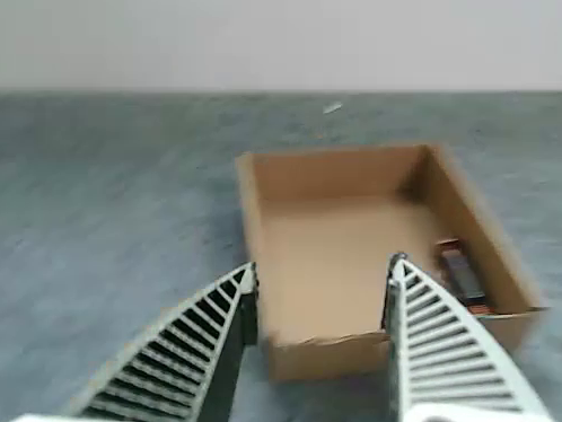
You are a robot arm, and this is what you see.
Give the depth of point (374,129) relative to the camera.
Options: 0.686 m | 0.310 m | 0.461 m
0.461 m
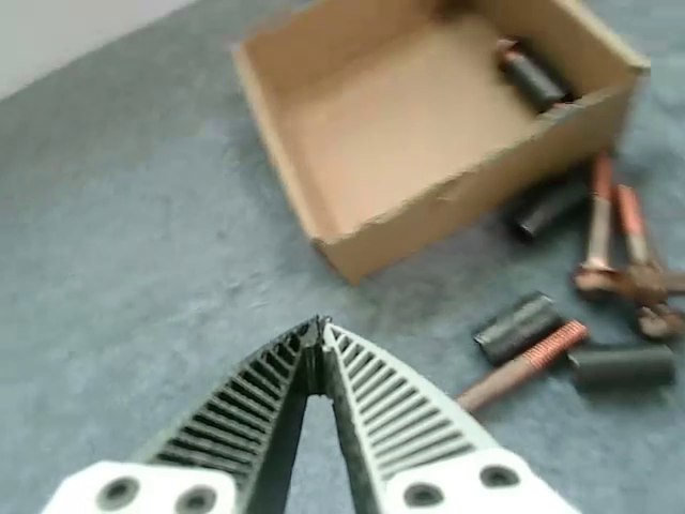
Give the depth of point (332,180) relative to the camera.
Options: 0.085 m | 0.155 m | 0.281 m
0.281 m
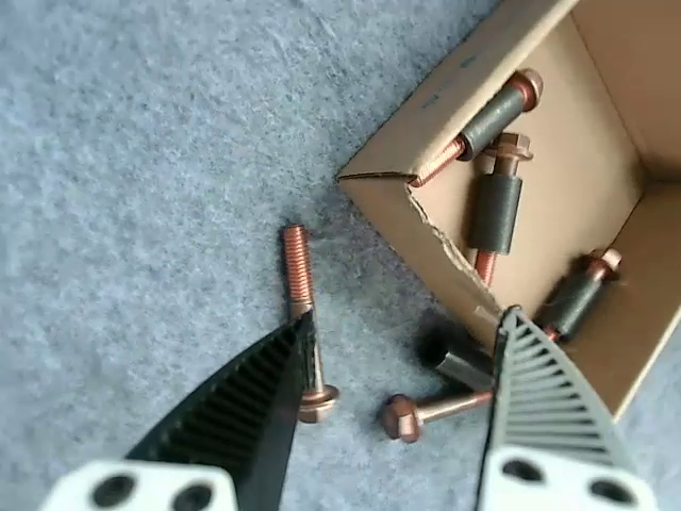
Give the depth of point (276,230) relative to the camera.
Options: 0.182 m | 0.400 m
0.182 m
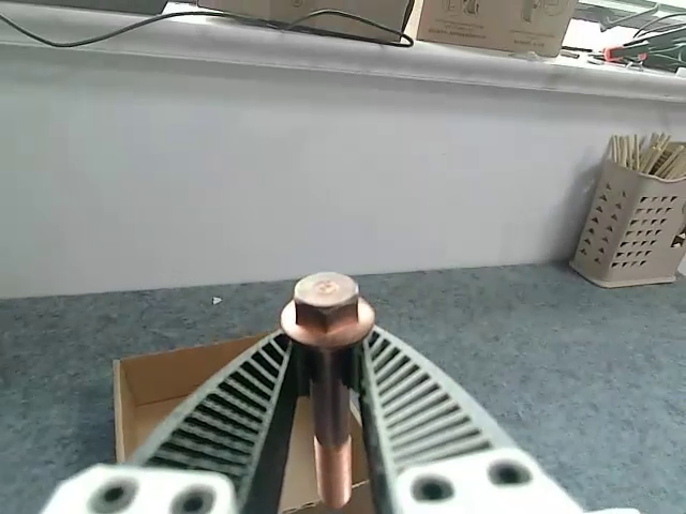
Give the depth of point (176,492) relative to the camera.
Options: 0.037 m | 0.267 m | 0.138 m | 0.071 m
0.071 m
